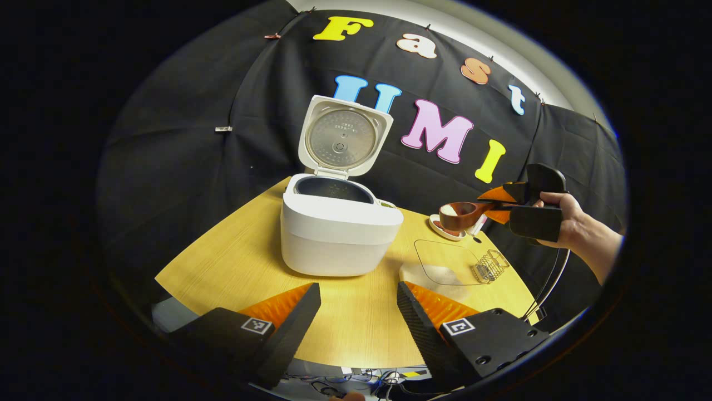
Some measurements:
Could you tell me how far apart the spot at pixel [257, 280] and the spot at pixel [345, 120] really are?
A. 338mm B. 479mm C. 681mm D. 966mm
Answer:
B
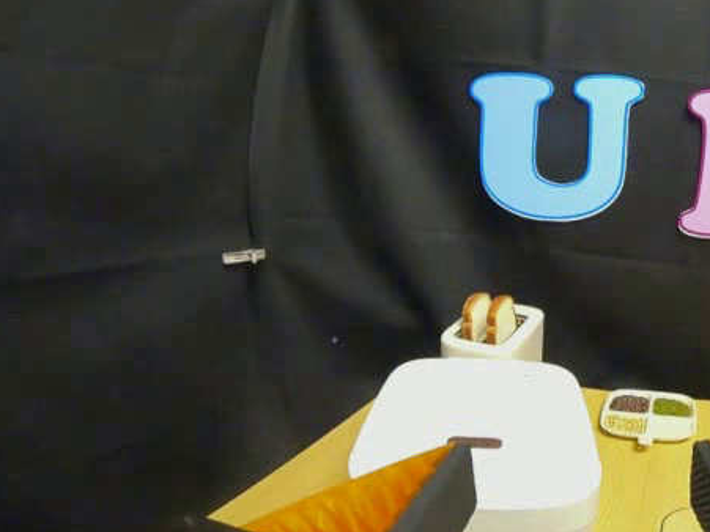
Could you tell me how far apart the divided dish at [646, 413] and the spot at pixel [580, 49] really are?
A. 342mm B. 734mm
Answer:
B
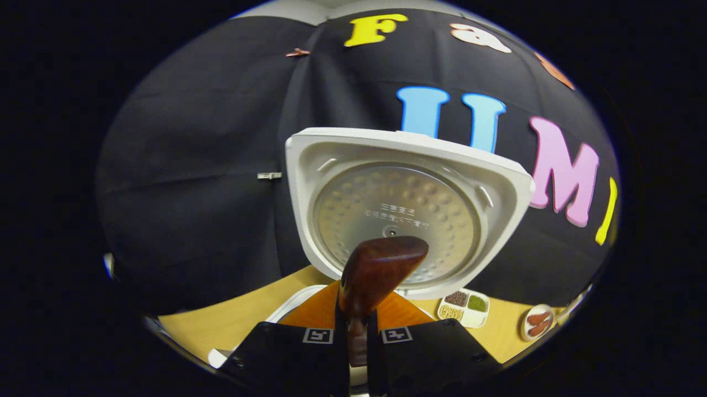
Could you tell me how far apart the spot at pixel [325, 116] and the lid at [409, 209] really are?
A. 402mm B. 1256mm C. 859mm D. 588mm
Answer:
D
